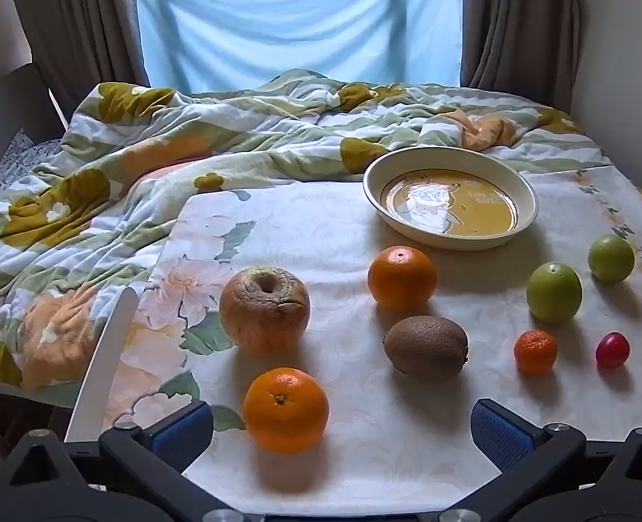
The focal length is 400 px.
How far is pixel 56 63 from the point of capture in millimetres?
1213

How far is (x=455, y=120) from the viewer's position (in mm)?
966

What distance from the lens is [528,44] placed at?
1231mm

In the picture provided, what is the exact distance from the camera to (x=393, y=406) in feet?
0.89

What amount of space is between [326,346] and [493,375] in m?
0.14

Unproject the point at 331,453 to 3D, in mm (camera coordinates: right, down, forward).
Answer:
(6, 129, 249)

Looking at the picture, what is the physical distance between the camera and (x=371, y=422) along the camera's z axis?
26.4 centimetres

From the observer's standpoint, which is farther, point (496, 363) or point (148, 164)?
point (148, 164)

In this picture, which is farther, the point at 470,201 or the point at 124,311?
the point at 470,201

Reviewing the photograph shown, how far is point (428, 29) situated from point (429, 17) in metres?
0.05

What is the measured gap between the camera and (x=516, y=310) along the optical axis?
327 millimetres

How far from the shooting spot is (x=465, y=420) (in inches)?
10.05

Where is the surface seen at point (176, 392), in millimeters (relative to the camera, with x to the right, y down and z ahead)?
(-117, 102, 294)

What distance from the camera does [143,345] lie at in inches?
12.98

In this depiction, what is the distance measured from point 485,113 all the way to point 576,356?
102.9cm

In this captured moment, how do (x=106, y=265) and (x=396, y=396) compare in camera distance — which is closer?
(x=396, y=396)

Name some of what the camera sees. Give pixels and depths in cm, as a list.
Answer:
- wrinkled apple (264, 310): 27.6 cm
- empty cream plate (451, 196): 45.4 cm
- kiwi (426, 347): 26.6 cm
- floral tablecloth (369, 447): 24.9 cm
- rumpled quilt (126, 179): 91.8 cm

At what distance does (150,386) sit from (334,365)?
6.06 inches
